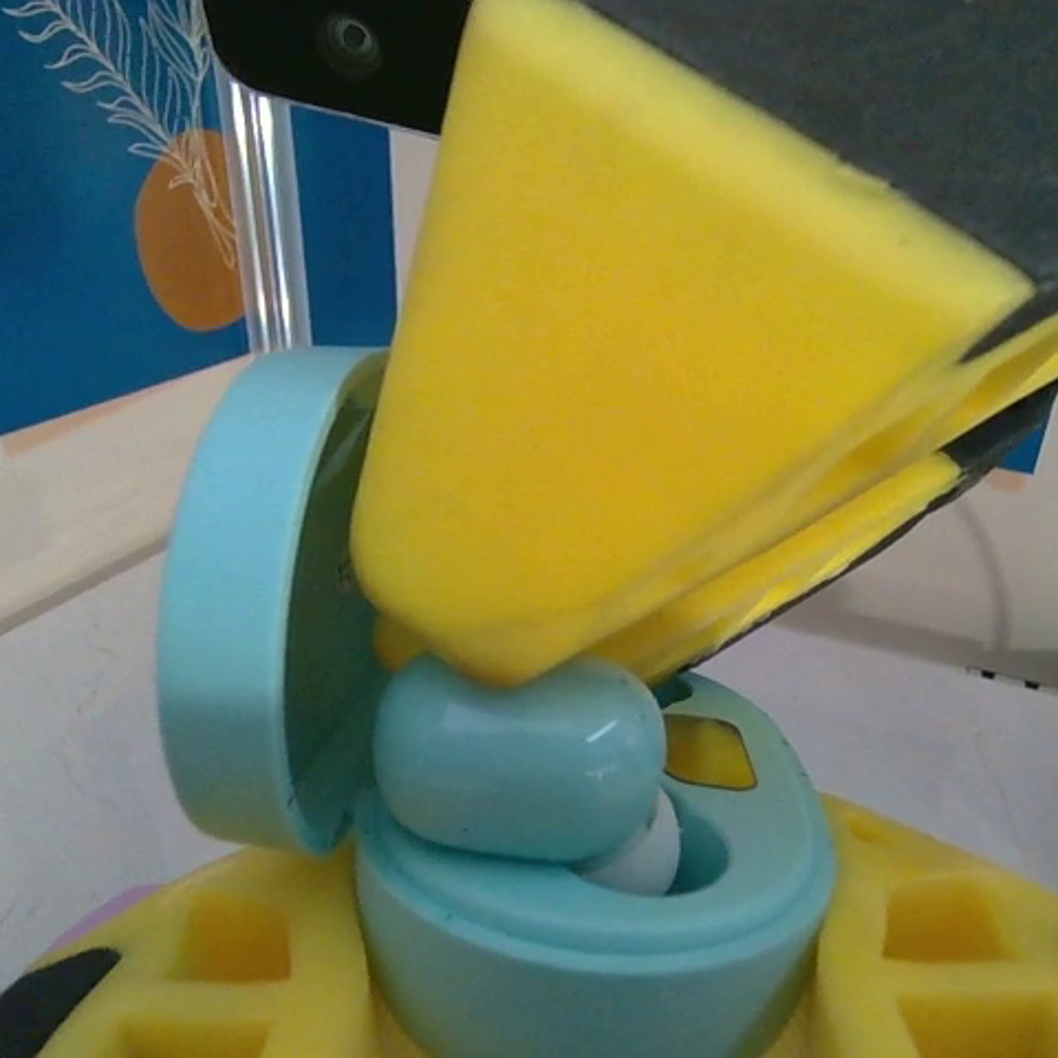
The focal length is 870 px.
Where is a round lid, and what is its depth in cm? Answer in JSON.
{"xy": [241, 596], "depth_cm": 5.8}
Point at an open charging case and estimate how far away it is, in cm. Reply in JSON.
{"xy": [759, 882], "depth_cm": 6.6}
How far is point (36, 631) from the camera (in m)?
0.606
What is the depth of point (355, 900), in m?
0.070
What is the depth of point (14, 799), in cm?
46.4
